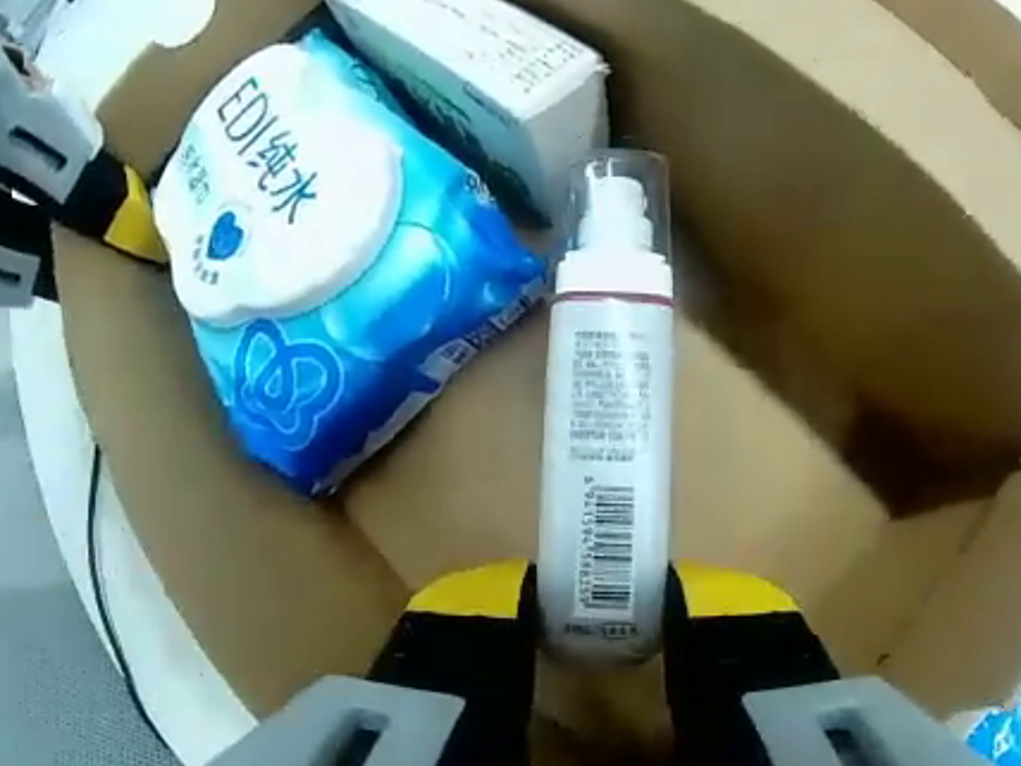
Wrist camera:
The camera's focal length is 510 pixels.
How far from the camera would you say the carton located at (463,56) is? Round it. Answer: 11 cm
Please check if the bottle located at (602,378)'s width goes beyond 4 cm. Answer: No
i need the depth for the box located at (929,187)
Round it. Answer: 7 cm
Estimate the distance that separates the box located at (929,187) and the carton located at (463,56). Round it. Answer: 11 cm
